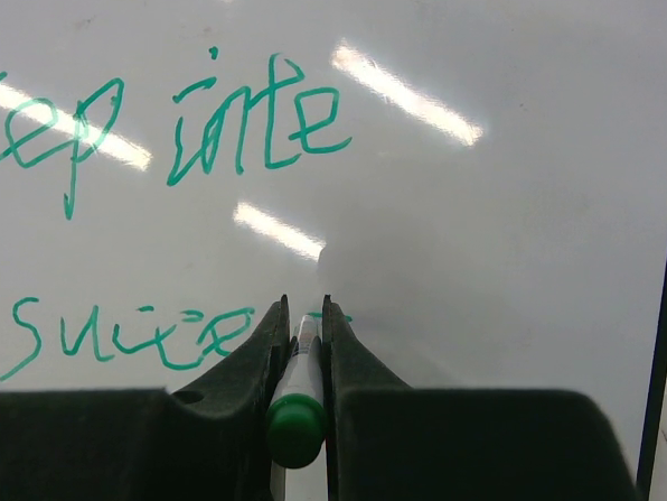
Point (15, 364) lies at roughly 22 centimeters from the camera.
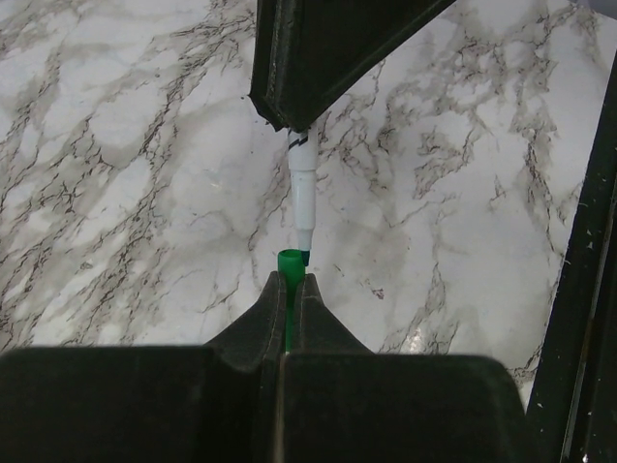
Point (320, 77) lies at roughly 11 centimeters from the camera.
